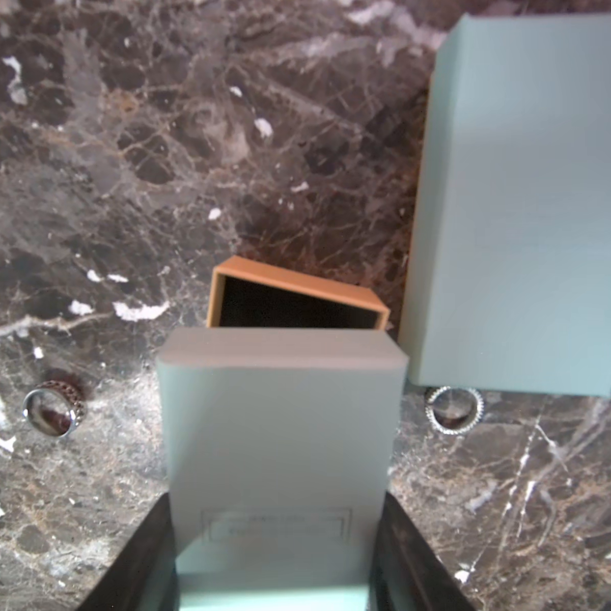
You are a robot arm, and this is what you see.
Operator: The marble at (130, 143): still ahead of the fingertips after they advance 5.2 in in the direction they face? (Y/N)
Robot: N.
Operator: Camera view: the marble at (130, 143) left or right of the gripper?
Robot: left
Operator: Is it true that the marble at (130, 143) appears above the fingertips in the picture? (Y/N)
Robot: Y.
